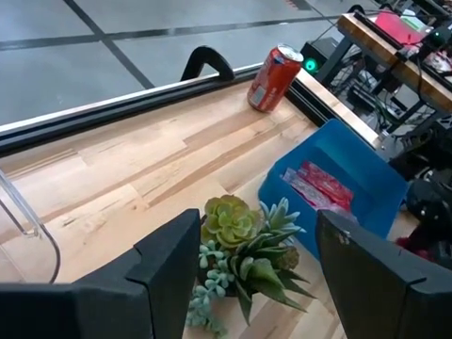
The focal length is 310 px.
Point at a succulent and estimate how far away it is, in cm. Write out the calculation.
Pixel: (233, 222)
Edges: (206, 217), (261, 227)
Apparent span = sqrt((261 - 206)^2 + (227 - 217)^2) = 56 px
Physical span ≈ 6.0 cm
Distance = focal length * physical span / apparent span = 310 * 6.0 / 56 = 33.2 cm
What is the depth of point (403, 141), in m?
0.626
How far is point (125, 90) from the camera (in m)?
1.788
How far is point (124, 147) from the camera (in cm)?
41.9
